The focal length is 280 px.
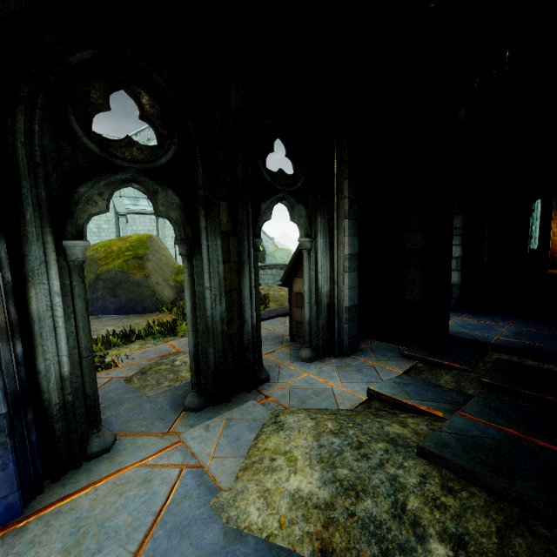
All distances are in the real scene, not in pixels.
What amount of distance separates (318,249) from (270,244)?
35001mm

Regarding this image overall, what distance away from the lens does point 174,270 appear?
14391 millimetres

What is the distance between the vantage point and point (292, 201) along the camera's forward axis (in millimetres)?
4586

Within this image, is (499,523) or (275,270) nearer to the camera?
(499,523)

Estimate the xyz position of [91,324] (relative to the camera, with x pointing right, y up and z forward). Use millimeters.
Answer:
(-6546, -1602, 9766)

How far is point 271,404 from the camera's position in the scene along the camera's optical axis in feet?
12.2

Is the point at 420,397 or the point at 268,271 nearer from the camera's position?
the point at 420,397

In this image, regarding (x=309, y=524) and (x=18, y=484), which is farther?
(x=18, y=484)

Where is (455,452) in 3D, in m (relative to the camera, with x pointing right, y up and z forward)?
(1.44, -1.42, 2.26)

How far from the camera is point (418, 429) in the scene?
278cm

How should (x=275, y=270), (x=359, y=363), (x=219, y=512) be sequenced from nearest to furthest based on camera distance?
(x=219, y=512), (x=359, y=363), (x=275, y=270)

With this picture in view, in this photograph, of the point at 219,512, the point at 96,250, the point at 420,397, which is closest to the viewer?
the point at 219,512

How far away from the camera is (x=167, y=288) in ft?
41.1

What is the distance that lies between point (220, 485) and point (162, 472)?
613 millimetres

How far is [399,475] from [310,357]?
2.88 metres

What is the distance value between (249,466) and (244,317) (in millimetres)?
1763

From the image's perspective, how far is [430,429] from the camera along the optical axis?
2.79 metres

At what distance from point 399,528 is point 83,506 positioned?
250cm

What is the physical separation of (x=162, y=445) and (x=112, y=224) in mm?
25264

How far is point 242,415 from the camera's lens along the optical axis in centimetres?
349

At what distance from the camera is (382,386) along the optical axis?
381 centimetres

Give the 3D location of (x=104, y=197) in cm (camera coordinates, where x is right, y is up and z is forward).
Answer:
(-177, 83, 283)

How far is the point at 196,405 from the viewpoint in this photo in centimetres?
358
